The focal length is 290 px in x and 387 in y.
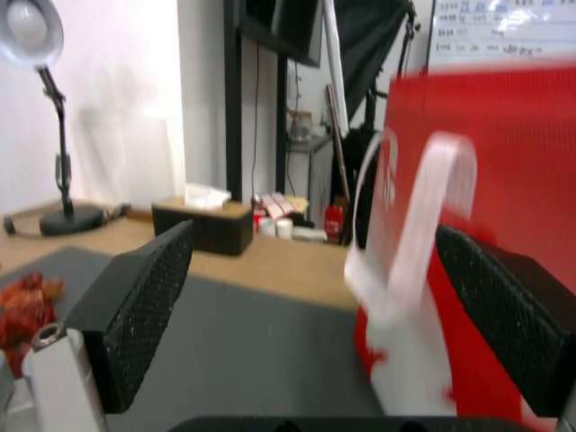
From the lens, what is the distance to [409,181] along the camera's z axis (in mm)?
235

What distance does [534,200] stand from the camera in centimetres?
14.5

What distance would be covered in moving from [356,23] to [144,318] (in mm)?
1255

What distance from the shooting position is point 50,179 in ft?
3.224

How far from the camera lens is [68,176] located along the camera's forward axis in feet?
2.595

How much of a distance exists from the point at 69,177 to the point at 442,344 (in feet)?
3.088

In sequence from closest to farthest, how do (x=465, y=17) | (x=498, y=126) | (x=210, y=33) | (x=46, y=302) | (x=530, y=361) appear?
(x=530, y=361) → (x=498, y=126) → (x=46, y=302) → (x=210, y=33) → (x=465, y=17)

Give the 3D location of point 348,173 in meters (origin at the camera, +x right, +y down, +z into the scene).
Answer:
(0.543, -0.326, 2.669)

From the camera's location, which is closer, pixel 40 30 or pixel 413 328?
pixel 413 328

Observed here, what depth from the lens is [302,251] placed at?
0.741 meters

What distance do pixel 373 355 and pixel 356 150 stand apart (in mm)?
2401

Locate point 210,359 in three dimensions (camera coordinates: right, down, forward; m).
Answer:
(-0.112, 0.149, 0.418)

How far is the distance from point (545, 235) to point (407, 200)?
3.98 inches

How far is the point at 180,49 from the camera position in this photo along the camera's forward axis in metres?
0.781

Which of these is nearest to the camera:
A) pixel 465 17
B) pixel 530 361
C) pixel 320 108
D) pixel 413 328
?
pixel 530 361

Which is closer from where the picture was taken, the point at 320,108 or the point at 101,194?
the point at 101,194

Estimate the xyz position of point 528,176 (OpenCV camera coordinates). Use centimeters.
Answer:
(12.2, -1.8, 14.6)

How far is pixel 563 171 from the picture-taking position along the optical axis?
133 millimetres

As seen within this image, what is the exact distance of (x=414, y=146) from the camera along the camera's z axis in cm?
22.5

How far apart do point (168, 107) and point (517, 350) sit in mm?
882

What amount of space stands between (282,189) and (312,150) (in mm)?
431

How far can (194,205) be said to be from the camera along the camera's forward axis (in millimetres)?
709

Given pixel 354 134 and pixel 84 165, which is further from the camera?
pixel 354 134
